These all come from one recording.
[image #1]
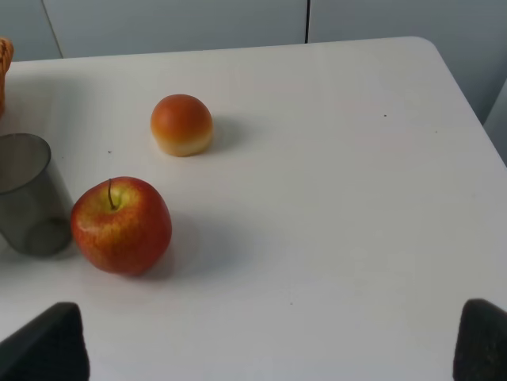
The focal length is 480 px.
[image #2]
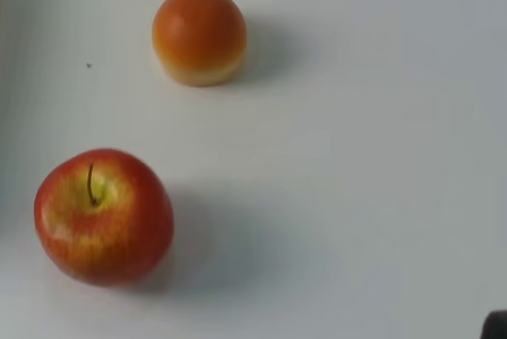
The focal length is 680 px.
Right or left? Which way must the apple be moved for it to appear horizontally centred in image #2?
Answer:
right
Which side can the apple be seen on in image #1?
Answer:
left
